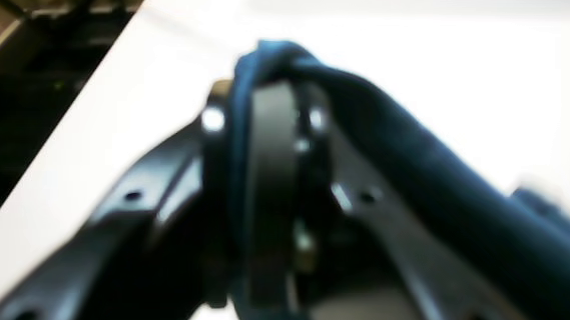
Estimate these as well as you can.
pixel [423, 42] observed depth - 20.7 in
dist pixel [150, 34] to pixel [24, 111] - 19.6 in
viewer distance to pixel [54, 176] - 18.4 in
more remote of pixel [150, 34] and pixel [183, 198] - pixel [150, 34]
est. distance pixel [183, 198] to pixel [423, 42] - 18.7 in
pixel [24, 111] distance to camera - 38.5 in
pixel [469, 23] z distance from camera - 21.0 in
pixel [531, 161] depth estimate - 16.2 in
